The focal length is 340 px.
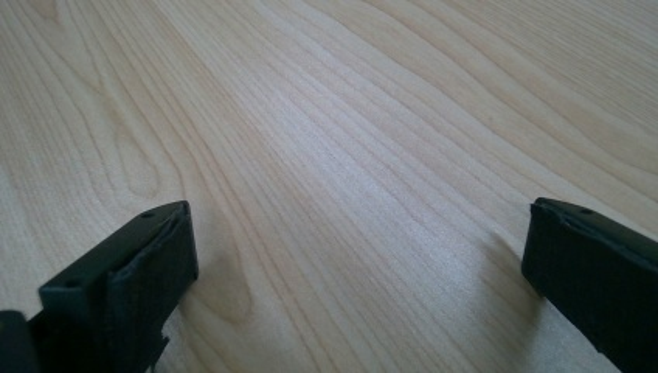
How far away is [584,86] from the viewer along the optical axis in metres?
0.127

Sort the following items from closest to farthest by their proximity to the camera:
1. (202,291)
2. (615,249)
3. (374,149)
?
(615,249) < (202,291) < (374,149)

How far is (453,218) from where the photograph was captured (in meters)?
0.103

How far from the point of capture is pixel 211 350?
8.6 centimetres

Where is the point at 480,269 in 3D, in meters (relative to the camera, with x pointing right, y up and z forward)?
(0.043, -0.024, 0.096)

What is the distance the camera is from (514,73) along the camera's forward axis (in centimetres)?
13.0

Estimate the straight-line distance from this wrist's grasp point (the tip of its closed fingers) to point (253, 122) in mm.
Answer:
46

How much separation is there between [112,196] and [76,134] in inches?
1.22

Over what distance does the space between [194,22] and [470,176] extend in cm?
12.8

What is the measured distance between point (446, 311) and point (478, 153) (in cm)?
5.4

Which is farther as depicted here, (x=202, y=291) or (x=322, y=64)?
(x=322, y=64)

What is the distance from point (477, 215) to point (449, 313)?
0.031 m

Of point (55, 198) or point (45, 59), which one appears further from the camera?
point (45, 59)

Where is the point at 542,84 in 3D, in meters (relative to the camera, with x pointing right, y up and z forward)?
(0.082, 0.039, 0.128)

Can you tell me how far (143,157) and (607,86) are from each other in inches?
6.73

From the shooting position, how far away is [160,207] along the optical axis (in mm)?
76

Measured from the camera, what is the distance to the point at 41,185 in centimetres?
10.8

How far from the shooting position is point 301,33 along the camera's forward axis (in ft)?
0.461

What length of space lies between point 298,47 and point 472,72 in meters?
0.069

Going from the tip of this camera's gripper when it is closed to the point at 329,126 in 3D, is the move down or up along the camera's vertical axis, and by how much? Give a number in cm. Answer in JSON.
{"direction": "up", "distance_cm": 2.7}

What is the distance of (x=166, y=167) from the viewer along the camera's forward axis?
0.363 feet

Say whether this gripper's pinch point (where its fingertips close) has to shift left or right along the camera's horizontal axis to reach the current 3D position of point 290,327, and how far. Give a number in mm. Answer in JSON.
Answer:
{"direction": "left", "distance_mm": 19}

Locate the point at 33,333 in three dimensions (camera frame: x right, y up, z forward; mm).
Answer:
(-41, -20, 46)

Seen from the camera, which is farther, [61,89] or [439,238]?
[61,89]

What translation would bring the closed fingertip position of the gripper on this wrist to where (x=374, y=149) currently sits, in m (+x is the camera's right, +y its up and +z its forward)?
(0.007, 0.019, 0.002)

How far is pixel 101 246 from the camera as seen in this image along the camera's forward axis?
0.198 ft

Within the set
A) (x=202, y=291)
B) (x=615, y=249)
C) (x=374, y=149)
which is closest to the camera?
(x=615, y=249)
